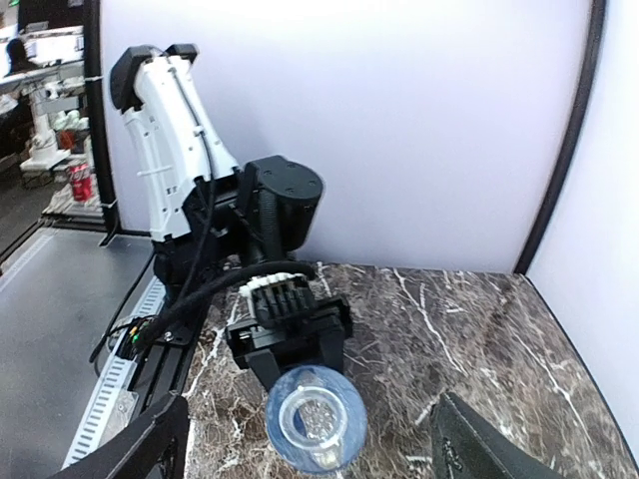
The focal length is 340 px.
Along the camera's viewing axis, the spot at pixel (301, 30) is 52 centimeters out.
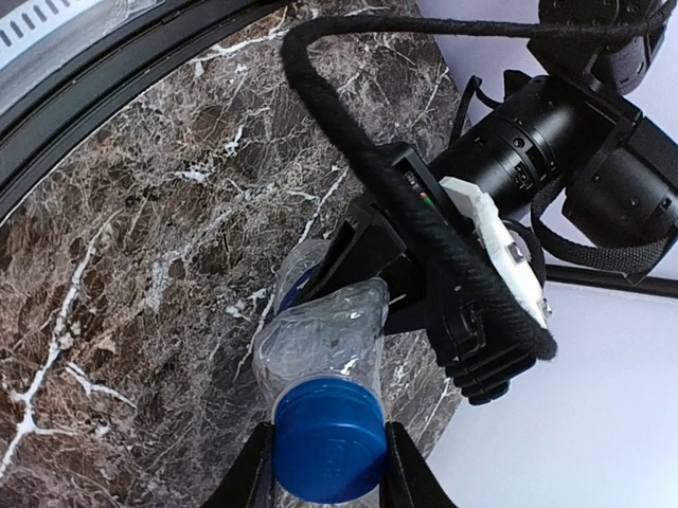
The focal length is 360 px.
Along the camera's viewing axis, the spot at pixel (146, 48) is 23 centimeters out.
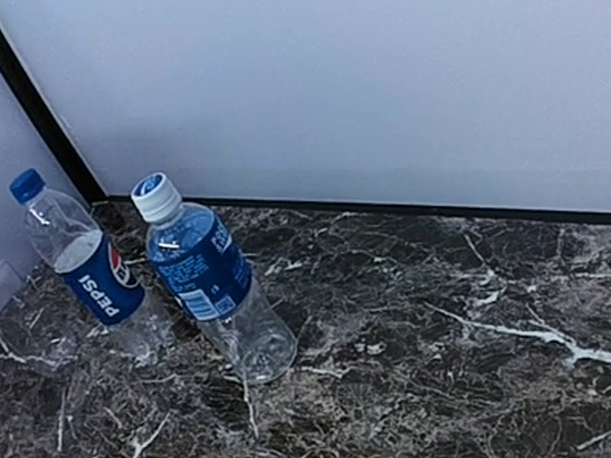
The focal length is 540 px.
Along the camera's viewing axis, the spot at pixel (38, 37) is 75 centimeters out.
